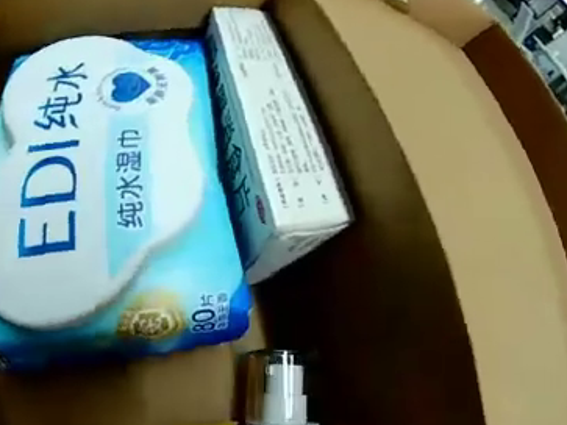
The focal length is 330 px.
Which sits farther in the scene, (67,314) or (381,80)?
(381,80)

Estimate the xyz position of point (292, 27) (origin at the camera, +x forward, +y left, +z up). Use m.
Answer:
(0.125, -0.005, 0.080)

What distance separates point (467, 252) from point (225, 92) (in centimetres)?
9.6

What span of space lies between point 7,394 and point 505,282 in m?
0.194

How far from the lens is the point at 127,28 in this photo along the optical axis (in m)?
0.124

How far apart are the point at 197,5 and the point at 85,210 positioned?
0.363 feet

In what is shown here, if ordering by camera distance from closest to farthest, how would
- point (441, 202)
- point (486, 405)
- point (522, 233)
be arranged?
point (486, 405) < point (441, 202) < point (522, 233)

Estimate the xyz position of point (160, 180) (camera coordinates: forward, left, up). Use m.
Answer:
(0.088, 0.034, 0.010)

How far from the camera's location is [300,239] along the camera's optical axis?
0.097 metres

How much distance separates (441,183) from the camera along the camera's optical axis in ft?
0.281

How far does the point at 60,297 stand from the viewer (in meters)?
0.065

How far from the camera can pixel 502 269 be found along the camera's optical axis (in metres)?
0.087

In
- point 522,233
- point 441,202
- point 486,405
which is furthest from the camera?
point 522,233

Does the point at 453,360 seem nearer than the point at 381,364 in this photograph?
Yes

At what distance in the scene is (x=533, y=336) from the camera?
0.086 meters

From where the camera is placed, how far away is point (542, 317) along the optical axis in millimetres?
96

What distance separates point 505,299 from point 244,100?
0.103m

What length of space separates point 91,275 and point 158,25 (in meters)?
0.121

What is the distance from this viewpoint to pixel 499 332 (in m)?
0.073

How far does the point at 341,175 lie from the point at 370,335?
5.2 cm

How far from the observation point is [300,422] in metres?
0.094

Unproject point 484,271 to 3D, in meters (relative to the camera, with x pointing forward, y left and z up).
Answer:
(0.080, -0.057, -0.014)
